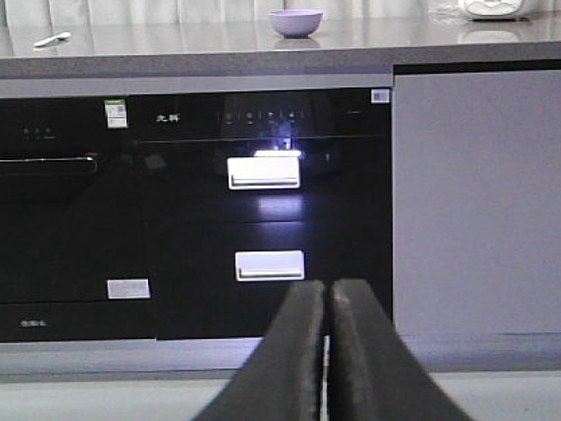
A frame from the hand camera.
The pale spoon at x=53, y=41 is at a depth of 168.9 cm.
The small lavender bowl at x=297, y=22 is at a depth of 152.9 cm.
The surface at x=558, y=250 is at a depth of 152.8 cm.
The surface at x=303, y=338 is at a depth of 9.5 cm.
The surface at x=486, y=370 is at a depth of 167.7 cm.
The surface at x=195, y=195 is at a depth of 156.0 cm.
